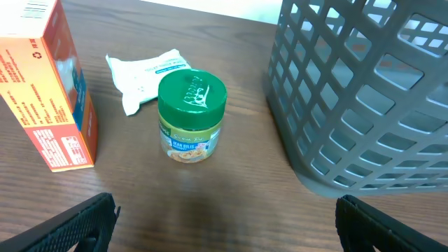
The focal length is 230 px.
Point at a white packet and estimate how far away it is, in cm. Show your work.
Position in the image: (143, 70)
Opposite edges: (115, 86), (186, 61)
Apparent size = sqrt((186 - 115)^2 + (86 - 61)^2) = 75 px
True size ≈ 10.4 cm
Distance = focal length * true size / apparent size = 230 * 10.4 / 75 = 31.9 cm
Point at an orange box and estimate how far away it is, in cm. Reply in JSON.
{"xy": [49, 99], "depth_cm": 16.5}
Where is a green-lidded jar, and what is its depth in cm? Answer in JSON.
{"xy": [190, 115], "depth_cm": 19.9}
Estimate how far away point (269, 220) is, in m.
0.227
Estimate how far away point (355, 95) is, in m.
0.157
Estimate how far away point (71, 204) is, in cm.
20.6
